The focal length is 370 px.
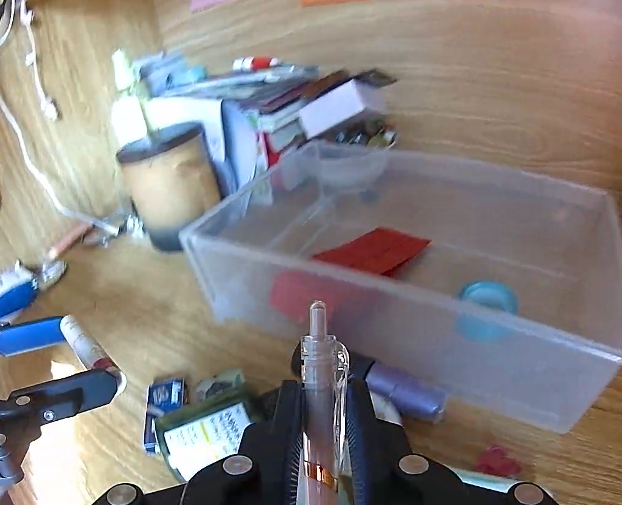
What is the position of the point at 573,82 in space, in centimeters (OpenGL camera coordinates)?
(25.1, 17.7, -27.2)

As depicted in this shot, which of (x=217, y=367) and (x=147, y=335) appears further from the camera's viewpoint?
(x=147, y=335)

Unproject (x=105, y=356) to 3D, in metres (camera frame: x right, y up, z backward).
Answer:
(-0.107, -0.051, -0.169)

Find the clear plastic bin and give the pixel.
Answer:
[538,359]

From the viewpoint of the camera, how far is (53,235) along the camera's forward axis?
429 mm

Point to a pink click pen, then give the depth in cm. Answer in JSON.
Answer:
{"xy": [319, 444], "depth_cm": 10.0}

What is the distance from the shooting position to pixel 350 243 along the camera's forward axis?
30.6 centimetres

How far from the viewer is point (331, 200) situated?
36.2 cm

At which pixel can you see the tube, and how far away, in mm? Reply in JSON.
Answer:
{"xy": [86, 344], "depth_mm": 175}

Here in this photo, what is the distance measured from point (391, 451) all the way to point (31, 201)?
1.681 ft

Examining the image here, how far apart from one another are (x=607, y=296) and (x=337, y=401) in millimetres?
177

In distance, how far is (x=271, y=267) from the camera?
0.202 m

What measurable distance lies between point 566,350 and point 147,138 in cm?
38.9

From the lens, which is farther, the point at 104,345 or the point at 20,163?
the point at 20,163

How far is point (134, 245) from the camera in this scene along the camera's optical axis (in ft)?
1.333

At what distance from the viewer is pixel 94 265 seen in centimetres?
39.1

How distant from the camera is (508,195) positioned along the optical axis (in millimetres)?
256

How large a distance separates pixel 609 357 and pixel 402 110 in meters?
0.351

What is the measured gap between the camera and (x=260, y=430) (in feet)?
0.277

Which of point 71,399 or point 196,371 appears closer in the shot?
point 71,399

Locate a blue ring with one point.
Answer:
(487, 301)
